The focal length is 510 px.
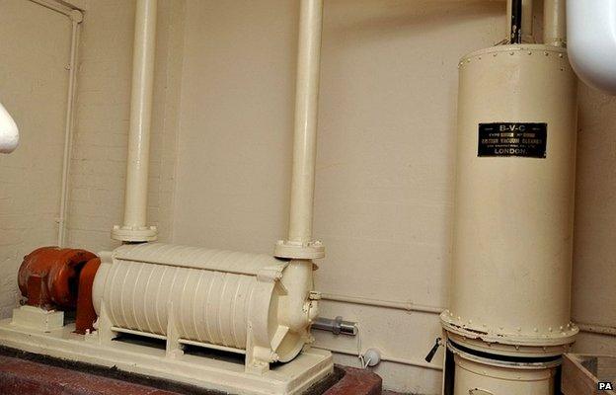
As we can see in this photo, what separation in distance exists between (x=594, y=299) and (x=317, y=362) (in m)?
1.20

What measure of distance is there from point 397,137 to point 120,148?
1.57 metres

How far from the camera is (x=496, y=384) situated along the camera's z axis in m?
1.83

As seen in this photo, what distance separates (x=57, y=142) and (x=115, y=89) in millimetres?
443

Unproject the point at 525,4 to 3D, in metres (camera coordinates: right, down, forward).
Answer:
(0.91, -0.81, 2.14)

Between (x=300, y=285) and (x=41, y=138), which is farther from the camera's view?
(x=41, y=138)

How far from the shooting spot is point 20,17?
2623 millimetres

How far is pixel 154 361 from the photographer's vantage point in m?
2.02

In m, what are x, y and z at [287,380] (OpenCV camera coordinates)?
(-0.07, 0.67, 1.85)

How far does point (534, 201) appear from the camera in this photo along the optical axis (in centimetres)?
181

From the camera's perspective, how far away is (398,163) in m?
2.51

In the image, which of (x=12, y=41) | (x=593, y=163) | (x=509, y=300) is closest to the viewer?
(x=509, y=300)

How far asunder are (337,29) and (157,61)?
1.02 meters

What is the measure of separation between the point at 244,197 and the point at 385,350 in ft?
3.61

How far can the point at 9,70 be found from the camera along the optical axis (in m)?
2.58

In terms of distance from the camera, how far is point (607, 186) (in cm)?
215

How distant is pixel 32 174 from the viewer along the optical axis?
2.72 m

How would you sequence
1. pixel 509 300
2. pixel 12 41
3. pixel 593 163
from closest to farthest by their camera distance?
pixel 509 300 → pixel 593 163 → pixel 12 41

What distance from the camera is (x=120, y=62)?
2.94 m

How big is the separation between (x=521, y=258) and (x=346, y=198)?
3.29 feet

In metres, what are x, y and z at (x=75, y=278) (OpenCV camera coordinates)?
(-1.08, 0.38, 2.37)

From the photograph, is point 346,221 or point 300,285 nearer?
point 300,285

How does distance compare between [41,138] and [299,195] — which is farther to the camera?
[41,138]
